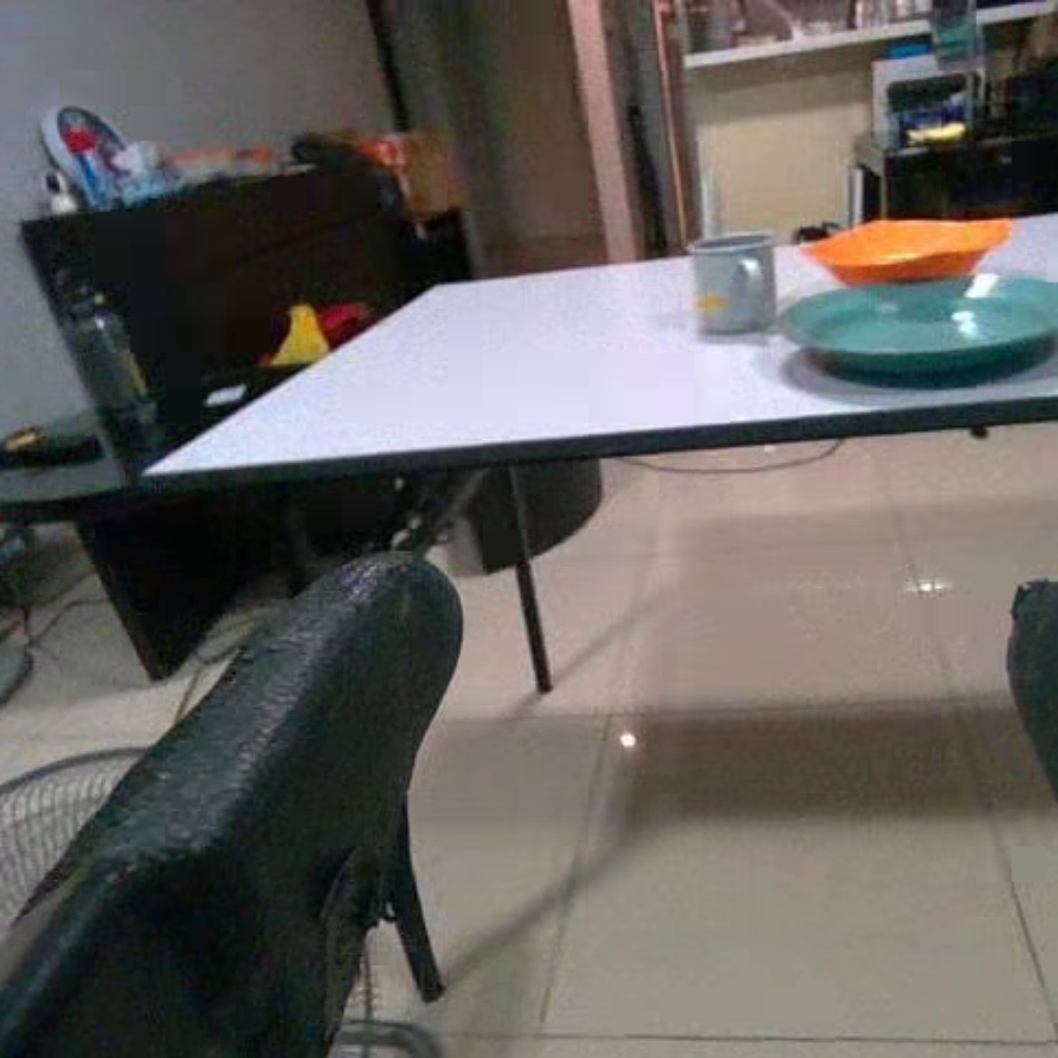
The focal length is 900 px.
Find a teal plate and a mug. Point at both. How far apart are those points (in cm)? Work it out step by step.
Teal plate: at (951, 325), depth ≈ 71.8 cm
Mug: at (735, 265), depth ≈ 81.4 cm
Gap in the image plane ≈ 18.2 cm
Depth gap = 81.4 - 71.8 = 9.6 cm
Straight-line distance = √(gap in the image plane² + depth gap²) = √(18.2² + 9.6²) = 20.6 cm
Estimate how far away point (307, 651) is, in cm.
7.3
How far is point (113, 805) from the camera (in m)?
0.06
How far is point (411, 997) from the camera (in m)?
0.99
